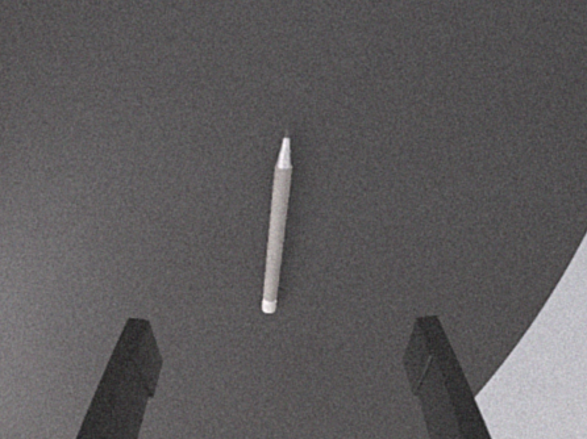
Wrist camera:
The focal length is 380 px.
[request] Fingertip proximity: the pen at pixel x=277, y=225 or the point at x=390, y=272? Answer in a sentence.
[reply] Pretty sure it's the pen at pixel x=277, y=225.
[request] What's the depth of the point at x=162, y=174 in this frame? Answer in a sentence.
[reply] That's 171 mm.
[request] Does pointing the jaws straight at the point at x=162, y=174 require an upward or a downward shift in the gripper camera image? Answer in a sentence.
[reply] That's a move up.
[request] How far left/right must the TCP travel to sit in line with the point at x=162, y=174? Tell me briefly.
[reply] 56 mm left.
